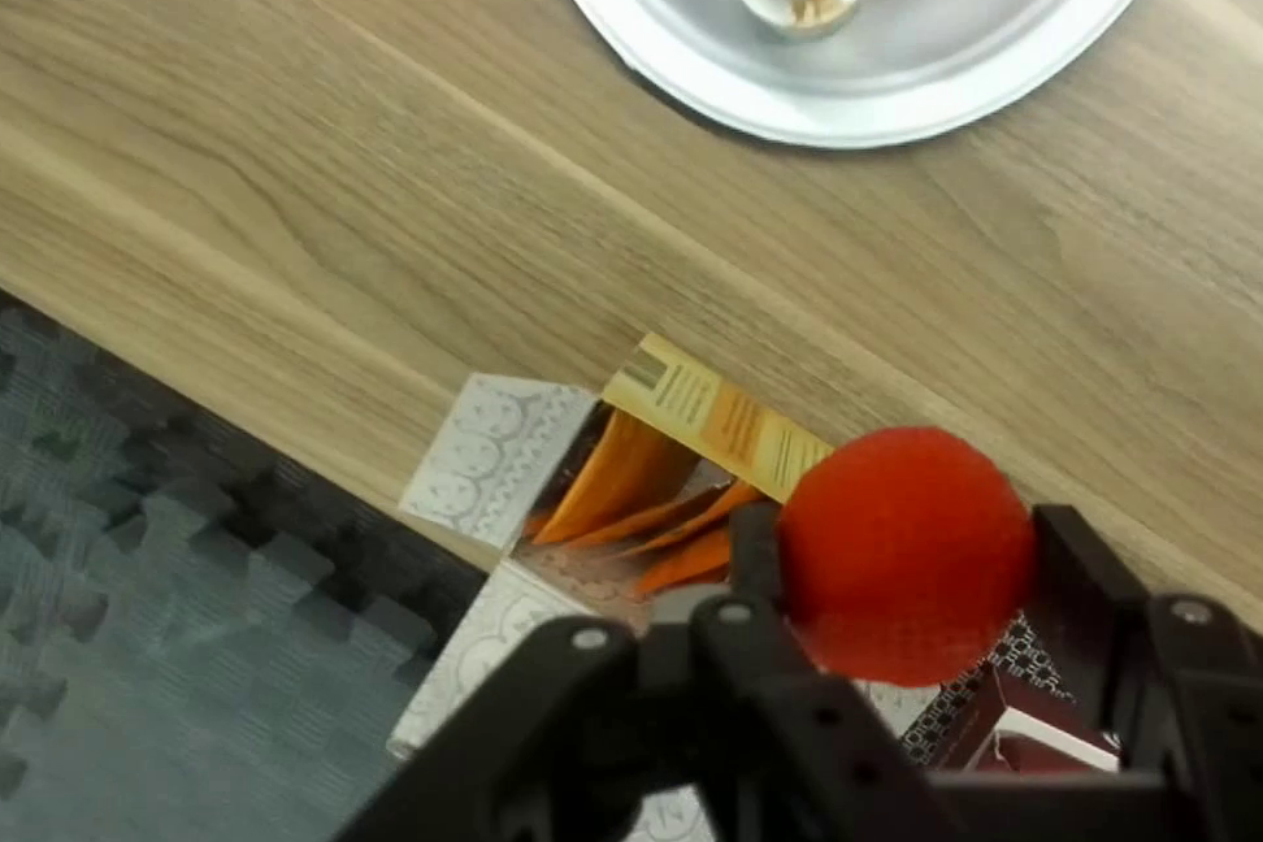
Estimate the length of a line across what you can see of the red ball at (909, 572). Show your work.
Physical size ≈ 4.4 cm
Edges: (898, 428), (918, 688)
Size in the image = √((918 - 898)² + (688 - 428)²) = 261 px
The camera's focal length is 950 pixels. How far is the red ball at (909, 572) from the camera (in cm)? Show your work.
Depth = focal length × physical size / size in the image = 950 × 4.4 / 261 = 16.0 cm
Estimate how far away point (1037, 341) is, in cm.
35.3
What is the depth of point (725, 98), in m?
0.319
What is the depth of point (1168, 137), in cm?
32.6
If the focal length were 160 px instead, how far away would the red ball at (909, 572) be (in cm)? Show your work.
Depth = focal length × physical size / size in the image = 160 × 4.4 / 261 = 2.7 cm
